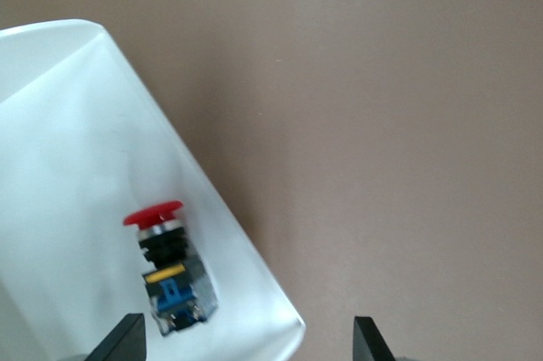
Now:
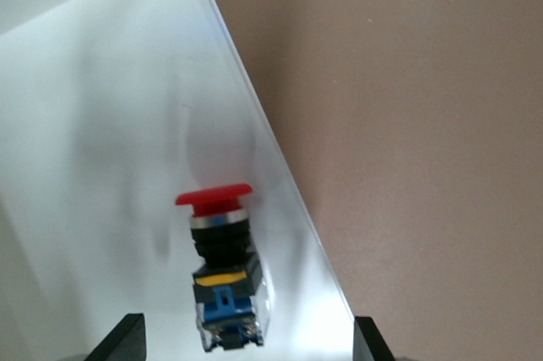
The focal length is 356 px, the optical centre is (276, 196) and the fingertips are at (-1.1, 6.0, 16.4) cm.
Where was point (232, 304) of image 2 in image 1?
[177, 293]
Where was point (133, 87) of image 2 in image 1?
[77, 145]
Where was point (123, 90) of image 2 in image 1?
[71, 148]
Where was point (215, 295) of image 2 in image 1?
[163, 289]
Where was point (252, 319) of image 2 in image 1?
[194, 302]
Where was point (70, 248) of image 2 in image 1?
[47, 281]
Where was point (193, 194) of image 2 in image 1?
[136, 214]
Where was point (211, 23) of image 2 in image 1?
[135, 87]
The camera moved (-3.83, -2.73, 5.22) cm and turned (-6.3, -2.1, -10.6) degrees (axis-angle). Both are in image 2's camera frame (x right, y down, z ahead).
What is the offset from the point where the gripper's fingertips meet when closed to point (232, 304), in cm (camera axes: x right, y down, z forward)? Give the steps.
In image 1: (177, 293)
Lens distortion: small
Corrected for the turn = (177, 293) rotated by (6.3, 2.1, 10.6) degrees = (181, 234)
Disparity in y = 234 − 304 = -70 px
Pixels from centre = 234 − 196 = 38 px
Depth = (focal length × move down − pixels from centre × move ahead) ÷ disparity = (356 × (-2.73) − 38 × 5.22) ÷ (-70) = (-971.88 − 198.36) ÷ (-70) = -1170.24 ÷ (-70) = 16.7 cm
Right of the camera = (x − centre x) × depth ÷ focal length = (232 − 276) × 16.7 ÷ 356 = -2.1 cm
Down from the camera = (y − centre y) × depth ÷ focal length = (304 − 196) × 16.7 ÷ 356 = 5.1 cm
Offset = (right, down, depth) − fingertips = (-2.1, 5.1, 16.7) − (-1.1, 6.0, 16.4) = (-1.0, -0.9, 0.3) cm
Would the fingertips close on that exact spot? yes
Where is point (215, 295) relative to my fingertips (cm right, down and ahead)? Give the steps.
In image 1: (163, 289)
Lens distortion: small
Corrected for the turn = (163, 289) rotated by (6.3, 2.1, 10.6) degrees = (168, 227)
Disparity in y = 227 − 295 = -68 px
Pixels from centre = 227 − 196 = 31 px
Depth = (focal length × move down − pixels from centre × move ahead) ÷ disparity = (356 × (-2.73) − 31 × 5.22) ÷ (-68) = (-971.88 − 161.82) ÷ (-68) = -1133.7 ÷ (-68) = 16.7 cm
Right of the camera = (x − centre x) × depth ÷ focal length = (215 − 276) × 16.7 ÷ 356 = -2.9 cm
Down from the camera = (y − centre y) × depth ÷ focal length = (295 − 196) × 16.7 ÷ 356 = 4.6 cm
Offset = (right, down, depth) − fingertips = (-2.9, 4.6, 16.7) − (-1.1, 6.0, 16.4) = (-1.8, -1.4, 0.3) cm
Would the fingertips close on that exact spot? maybe
